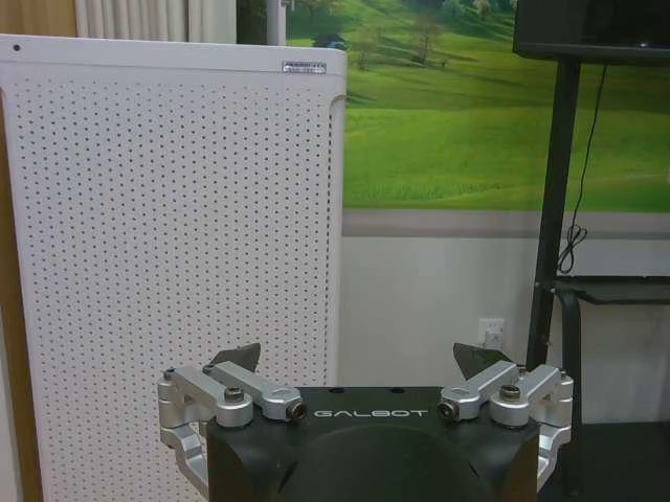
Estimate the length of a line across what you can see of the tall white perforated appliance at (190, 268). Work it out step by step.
Physical span: about 54.1 cm
Edges: (20, 268), (339, 268)
Span in the image = 339 - 20 = 319 px
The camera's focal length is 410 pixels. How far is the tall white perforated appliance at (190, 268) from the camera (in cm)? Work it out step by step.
Depth = focal length * physical span / span in the image = 410 * 54.1 / 319 = 69.5 cm
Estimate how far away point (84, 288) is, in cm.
70.3
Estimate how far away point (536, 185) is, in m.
1.233
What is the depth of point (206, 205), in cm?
68.9
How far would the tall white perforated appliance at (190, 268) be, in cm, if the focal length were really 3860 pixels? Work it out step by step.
Depth = focal length * physical span / span in the image = 3860 * 54.1 / 319 = 654.6 cm
